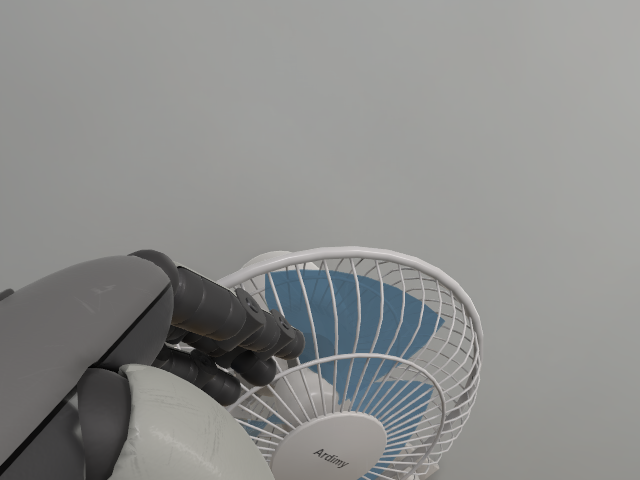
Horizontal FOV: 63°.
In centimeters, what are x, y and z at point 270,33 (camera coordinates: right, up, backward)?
(-4.3, 17.8, -45.1)

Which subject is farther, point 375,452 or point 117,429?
point 375,452

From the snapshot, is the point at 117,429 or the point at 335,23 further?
the point at 335,23

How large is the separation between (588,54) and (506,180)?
0.455ft

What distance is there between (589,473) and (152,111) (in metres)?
0.78

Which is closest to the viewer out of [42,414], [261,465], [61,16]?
[42,414]

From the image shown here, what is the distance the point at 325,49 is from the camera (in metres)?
0.46

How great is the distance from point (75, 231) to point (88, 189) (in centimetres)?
4.6

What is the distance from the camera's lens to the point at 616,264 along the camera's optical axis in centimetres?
61.6

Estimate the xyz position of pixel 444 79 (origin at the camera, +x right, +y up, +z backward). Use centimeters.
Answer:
(11.7, 15.0, -49.1)

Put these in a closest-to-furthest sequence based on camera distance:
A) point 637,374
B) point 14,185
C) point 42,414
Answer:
point 42,414
point 14,185
point 637,374

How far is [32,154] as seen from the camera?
465 millimetres

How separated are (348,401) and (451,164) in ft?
0.90

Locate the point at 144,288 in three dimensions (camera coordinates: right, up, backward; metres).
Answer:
(-0.032, -0.009, -0.097)

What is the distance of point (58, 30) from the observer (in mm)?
427

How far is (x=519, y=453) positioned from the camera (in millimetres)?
733

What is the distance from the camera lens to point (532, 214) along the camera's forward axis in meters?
0.57

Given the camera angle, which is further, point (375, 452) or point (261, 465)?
point (375, 452)

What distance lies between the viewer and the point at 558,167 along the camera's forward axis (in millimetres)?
549

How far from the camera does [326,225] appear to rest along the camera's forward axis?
53.8 cm

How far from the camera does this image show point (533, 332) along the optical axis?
25.26 inches

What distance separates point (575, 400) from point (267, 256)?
50.3cm

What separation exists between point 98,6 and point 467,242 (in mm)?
417
